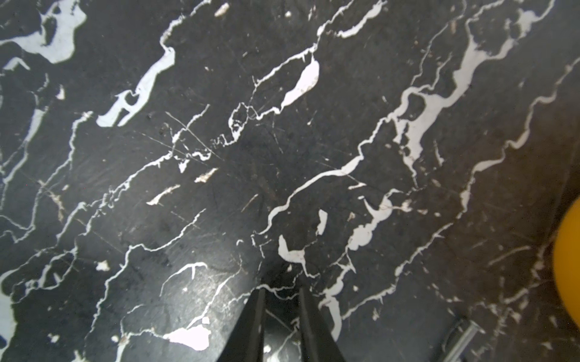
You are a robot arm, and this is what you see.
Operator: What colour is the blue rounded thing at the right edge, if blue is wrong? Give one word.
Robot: Yellow
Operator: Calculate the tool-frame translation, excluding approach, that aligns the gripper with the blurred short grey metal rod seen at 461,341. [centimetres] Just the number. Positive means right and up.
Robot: [8.2, -1.5]
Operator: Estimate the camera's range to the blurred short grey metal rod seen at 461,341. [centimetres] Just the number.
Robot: 9.3
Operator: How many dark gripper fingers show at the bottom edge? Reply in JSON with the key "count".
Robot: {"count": 2}
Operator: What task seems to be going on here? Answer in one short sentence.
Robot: A gripper is moving over a marbled surface, perhaps to pick up or place something.
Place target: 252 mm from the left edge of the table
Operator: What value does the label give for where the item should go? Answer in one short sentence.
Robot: The label gives 252 mm.
